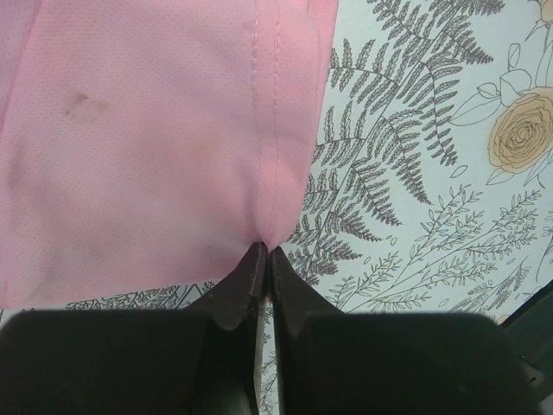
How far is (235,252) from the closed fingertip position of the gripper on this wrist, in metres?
0.014

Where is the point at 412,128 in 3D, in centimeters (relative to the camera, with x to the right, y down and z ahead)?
(6.2, -3.6, 14.7)

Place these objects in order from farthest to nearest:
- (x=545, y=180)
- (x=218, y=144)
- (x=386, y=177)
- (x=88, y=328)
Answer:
(x=545, y=180)
(x=386, y=177)
(x=218, y=144)
(x=88, y=328)

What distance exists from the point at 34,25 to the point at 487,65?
16.8cm

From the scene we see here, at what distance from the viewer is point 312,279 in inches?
6.92

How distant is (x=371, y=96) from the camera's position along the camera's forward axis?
136 mm

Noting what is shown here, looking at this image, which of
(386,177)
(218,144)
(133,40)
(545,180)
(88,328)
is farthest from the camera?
(545,180)

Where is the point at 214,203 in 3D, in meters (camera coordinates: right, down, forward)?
(-0.023, -0.003, 0.139)

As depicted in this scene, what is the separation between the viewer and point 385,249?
17.7cm

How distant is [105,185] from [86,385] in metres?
0.112

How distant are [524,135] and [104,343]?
0.197 metres

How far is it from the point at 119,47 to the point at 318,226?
10.7cm

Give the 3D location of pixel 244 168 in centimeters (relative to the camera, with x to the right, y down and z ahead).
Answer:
(-1.0, -1.7, 13.4)

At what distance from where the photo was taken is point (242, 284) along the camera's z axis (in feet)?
0.314

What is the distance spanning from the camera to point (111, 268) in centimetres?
14.5

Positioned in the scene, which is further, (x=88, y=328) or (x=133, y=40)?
(x=133, y=40)

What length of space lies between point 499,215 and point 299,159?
0.126m

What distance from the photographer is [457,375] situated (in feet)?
0.098

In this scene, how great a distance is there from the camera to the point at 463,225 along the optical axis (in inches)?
7.13

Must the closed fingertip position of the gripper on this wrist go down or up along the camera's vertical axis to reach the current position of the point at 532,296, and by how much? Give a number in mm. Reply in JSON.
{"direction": "down", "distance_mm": 40}

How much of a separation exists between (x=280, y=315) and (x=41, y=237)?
0.109 m

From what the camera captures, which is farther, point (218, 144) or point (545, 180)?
point (545, 180)

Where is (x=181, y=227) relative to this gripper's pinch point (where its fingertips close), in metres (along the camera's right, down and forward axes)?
(-0.036, -0.011, -0.007)

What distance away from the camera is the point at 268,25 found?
11.3 centimetres

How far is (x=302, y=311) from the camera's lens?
3.03 inches

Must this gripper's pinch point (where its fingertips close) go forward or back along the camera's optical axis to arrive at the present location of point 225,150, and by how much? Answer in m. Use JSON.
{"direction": "back", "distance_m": 0.018}

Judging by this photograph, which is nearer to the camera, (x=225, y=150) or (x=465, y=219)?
(x=225, y=150)
